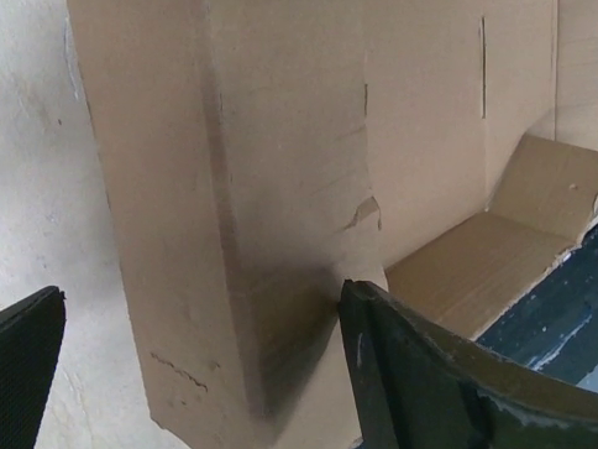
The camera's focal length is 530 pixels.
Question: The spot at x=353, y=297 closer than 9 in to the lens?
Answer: yes

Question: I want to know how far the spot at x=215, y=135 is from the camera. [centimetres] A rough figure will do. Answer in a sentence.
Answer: Looking through the camera, the spot at x=215, y=135 is about 11 cm away.

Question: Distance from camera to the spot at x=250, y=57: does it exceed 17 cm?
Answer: no

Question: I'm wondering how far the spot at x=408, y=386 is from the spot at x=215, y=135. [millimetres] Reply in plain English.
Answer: Straight-line distance, the spot at x=215, y=135 to the spot at x=408, y=386: 63 mm.

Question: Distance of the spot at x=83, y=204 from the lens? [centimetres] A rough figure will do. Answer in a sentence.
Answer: Along the camera's viewing axis, the spot at x=83, y=204 is 23 cm out.

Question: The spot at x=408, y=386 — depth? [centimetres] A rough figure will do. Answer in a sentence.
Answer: The spot at x=408, y=386 sits 10 cm from the camera.

